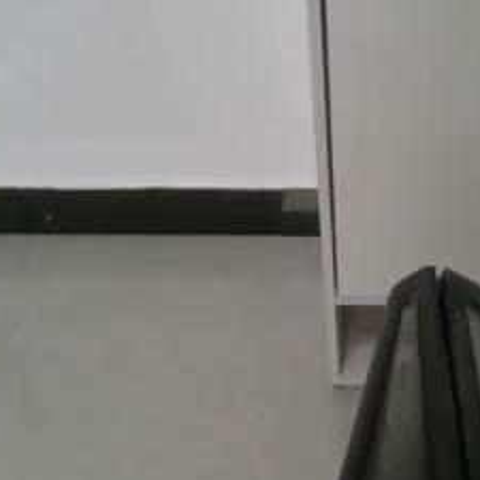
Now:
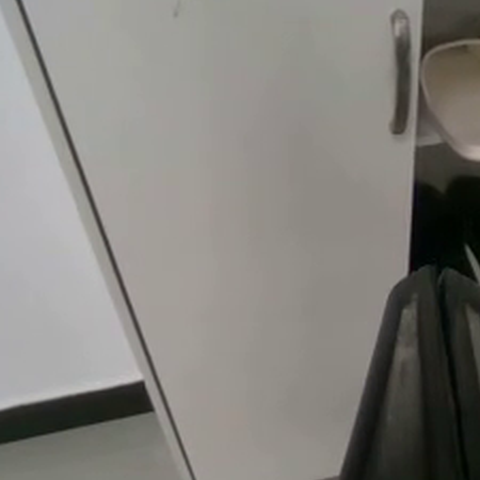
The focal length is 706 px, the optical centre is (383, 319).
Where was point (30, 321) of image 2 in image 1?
[187, 73]
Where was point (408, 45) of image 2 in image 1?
out of view
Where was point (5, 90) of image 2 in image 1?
out of view
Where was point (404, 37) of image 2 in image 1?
out of view
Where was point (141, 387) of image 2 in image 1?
[287, 198]
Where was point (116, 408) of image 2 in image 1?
[254, 220]
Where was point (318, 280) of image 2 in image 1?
out of view
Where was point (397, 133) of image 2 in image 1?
out of view
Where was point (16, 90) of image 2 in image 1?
out of view
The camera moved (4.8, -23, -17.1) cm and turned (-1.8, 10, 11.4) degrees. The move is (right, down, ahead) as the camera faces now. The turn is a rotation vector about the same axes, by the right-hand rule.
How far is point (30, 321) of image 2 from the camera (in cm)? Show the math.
In image 1: (187, 73)
Lens distortion: small
With the camera's turn undone = (187, 73) rotated by (1.8, -10, -11.4) degrees = (-9, 89)
Shift in y = 89 - 321 = -232 px
Pixels from centre = 89 - 319 = -230 px
Depth = (focal length × move down - pixels from centre × move ahead) / shift = (706 × (-23) - (-230) × (-17.1)) / (-232) = (-16238 - 3933) / (-232) = -20171 / (-232) = 86.9 cm
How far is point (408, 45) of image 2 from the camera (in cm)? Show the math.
In image 1: out of view, so can't triangulate
Depth by eye ≈ 45.3 cm
